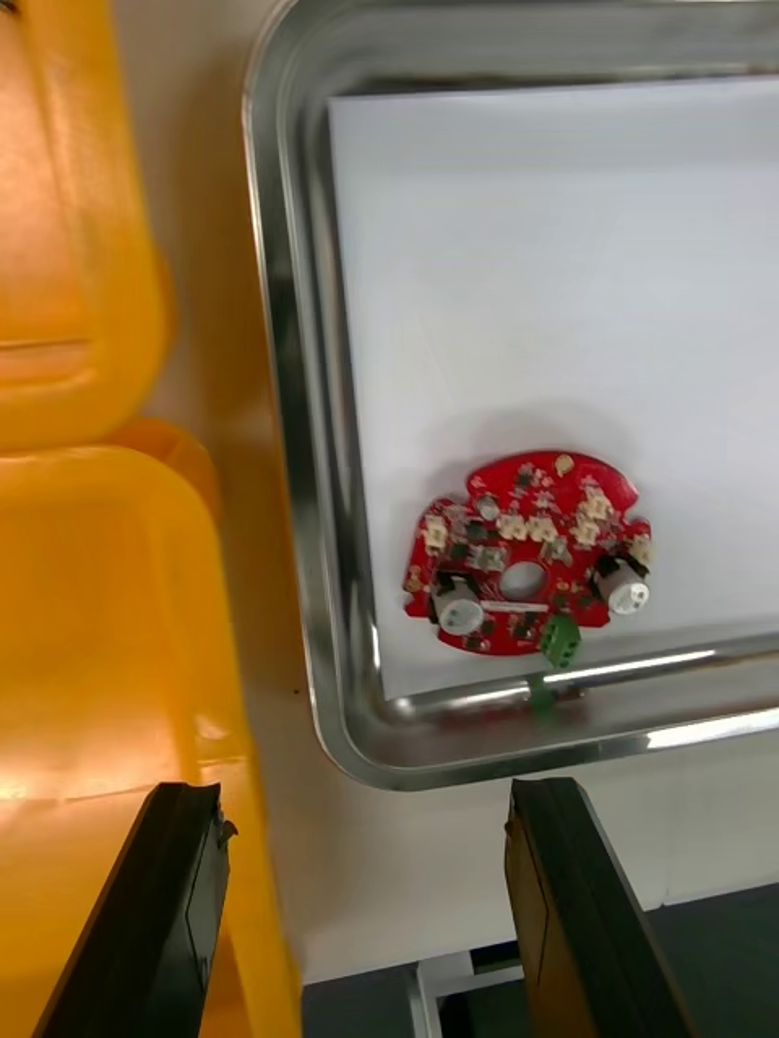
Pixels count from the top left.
The board: how wide? Answer: About 9.0 cm
